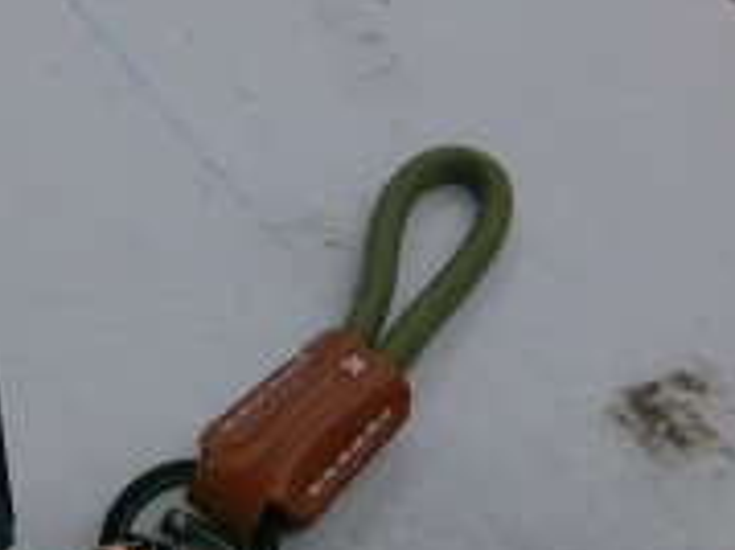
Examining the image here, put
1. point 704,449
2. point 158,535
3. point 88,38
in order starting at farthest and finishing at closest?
point 88,38
point 704,449
point 158,535

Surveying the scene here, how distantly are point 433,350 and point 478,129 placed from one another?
7.0 cm

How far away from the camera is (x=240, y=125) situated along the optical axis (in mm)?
219

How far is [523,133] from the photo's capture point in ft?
0.74

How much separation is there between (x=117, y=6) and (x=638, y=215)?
149mm

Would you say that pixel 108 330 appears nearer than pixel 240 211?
Yes

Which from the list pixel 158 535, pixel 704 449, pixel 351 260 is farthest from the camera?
pixel 351 260

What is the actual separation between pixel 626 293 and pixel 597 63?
0.08 m

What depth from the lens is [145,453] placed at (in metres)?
0.16

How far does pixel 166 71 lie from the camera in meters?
0.23

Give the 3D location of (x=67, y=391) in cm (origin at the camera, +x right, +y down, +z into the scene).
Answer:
(-5.6, 2.2, 16.5)

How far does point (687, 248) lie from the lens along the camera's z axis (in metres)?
0.20

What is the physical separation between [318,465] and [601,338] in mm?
72

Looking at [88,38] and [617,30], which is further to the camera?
[617,30]

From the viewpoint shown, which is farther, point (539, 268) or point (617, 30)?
point (617, 30)

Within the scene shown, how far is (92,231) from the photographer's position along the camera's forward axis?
19.2cm

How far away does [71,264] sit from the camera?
0.607 feet

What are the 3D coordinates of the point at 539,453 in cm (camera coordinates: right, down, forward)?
(3.2, 3.3, 16.6)

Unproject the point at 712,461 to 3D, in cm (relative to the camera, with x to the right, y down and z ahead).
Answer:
(6.5, 3.5, 16.8)

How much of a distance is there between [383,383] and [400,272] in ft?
0.14

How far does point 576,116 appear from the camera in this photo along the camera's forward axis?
0.23m

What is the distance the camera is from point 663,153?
0.23m
